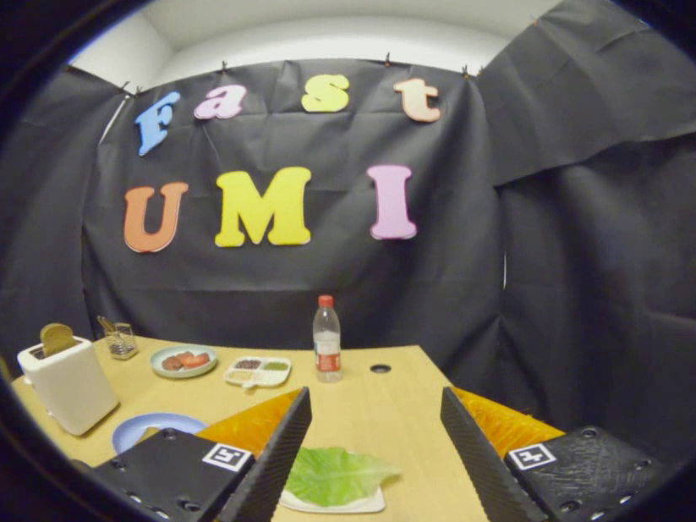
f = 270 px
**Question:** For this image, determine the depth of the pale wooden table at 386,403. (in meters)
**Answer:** 0.467 meters

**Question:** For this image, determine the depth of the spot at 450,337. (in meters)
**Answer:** 0.958 meters

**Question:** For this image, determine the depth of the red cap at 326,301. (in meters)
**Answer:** 0.602 meters

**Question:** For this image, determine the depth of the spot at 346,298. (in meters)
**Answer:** 0.959 meters

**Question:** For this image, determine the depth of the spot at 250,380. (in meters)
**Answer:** 0.548 meters

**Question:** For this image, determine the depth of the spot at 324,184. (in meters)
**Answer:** 0.964 meters

